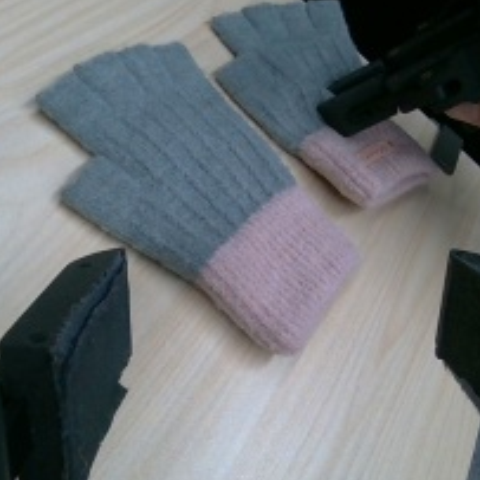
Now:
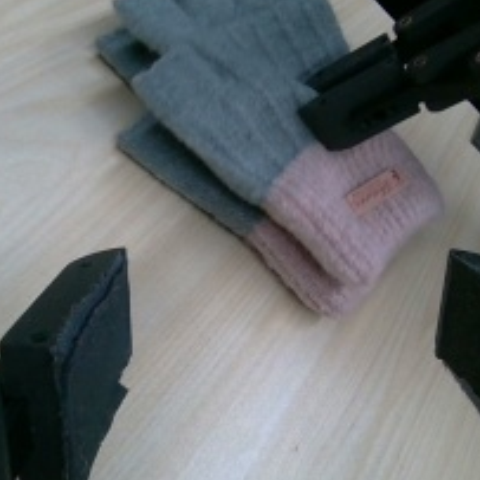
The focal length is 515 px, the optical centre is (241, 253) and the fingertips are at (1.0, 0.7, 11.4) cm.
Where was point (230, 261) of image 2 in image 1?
[181, 304]
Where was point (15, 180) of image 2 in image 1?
out of view
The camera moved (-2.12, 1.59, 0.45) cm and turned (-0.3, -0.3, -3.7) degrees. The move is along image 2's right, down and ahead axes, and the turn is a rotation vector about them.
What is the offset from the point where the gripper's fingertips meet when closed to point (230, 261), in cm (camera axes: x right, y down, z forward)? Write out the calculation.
Match in image 1: (181, 304)
Lens distortion: small
Corrected for the turn = (181, 304) rotated by (0.3, 0.3, 3.7) degrees = (181, 297)
Shift in x = 181 - 230 = -49 px
Pixels from centre = 181 - 241 = -60 px
Depth = (focal length * move right - pixels from centre * move ahead) / shift = (515 * (-2.12) - (-60) * 0.45) / (-49) = (-1091.8 - (-27)) / (-49) = -1064.8 / (-49) = 21.7 cm
Right of the camera = (x - centre x) * depth / focal length = (230 - 241) * 21.7 / 515 = -0.5 cm
Down from the camera = (y - centre y) * depth / focal length = (261 - 253) * 21.7 / 515 = 0.3 cm
Offset = (right, down, depth) - fingertips = (-0.5, 0.3, 21.7) - (1.0, 0.7, 11.4) = (-1.5, -0.4, 10.3) cm
If I closed now, would that point be between the fingertips? no
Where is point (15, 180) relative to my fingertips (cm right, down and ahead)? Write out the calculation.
Match in image 1: out of view, so can't triangulate
Depth by eye ≈ 18.0 cm
Right of the camera = (x - centre x) * depth / focal length = (15 - 241) * 18.0 / 515 = -7.9 cm
Down from the camera = (y - centre y) * depth / focal length = (180 - 253) * 18.0 / 515 = -2.6 cm
Offset = (right, down, depth) - fingertips = (-7.9, -2.6, 18.0) - (1.0, 0.7, 11.4) = (-8.9, -3.3, 6.6) cm
If I closed now, would that point be between the fingertips? no
